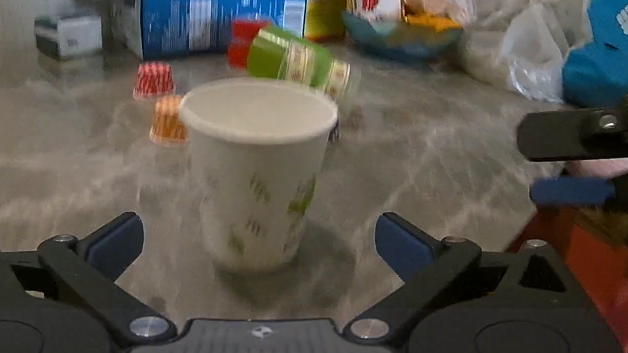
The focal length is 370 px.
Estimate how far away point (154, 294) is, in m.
0.159
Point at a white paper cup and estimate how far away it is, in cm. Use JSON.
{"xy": [254, 222], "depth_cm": 15.9}
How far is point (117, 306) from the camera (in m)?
0.064
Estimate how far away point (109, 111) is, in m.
0.361
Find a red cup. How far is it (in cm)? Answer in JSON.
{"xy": [153, 77], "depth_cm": 39.4}
